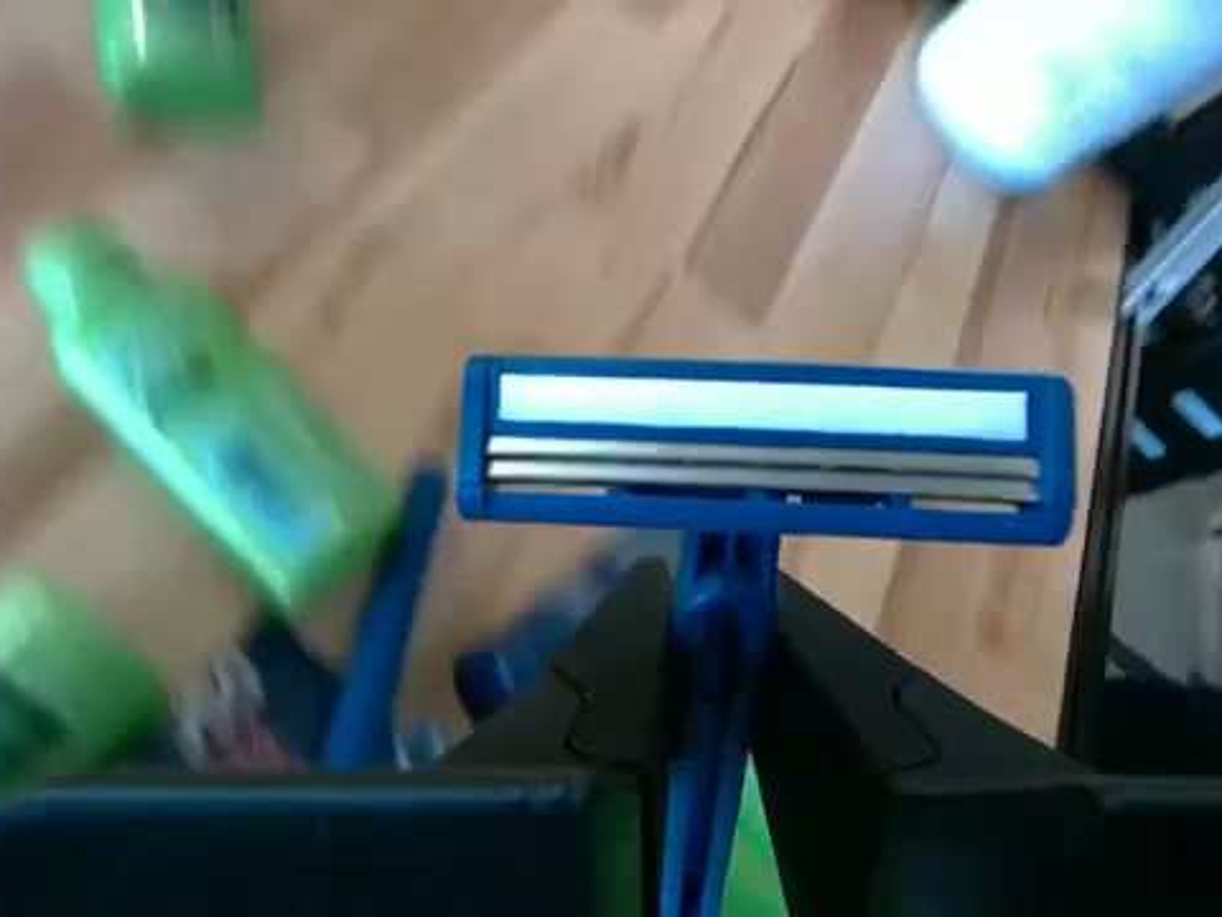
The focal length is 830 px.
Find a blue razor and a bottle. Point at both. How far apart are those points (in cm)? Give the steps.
Blue razor: pixel (744, 454), depth ~ 6.2 cm
Bottle: pixel (194, 396), depth ~ 18.6 cm
Difference across the image ~ 10.7 cm
Depth difference = 18.6 - 6.2 = 12.4 cm
Distance = sqrt(difference across the image**2 + depth difference**2) = sqrt(10.7**2 + 12.4**2) = 16.4 cm
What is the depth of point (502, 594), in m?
0.231
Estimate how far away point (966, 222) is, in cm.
41.5
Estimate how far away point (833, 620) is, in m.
0.084
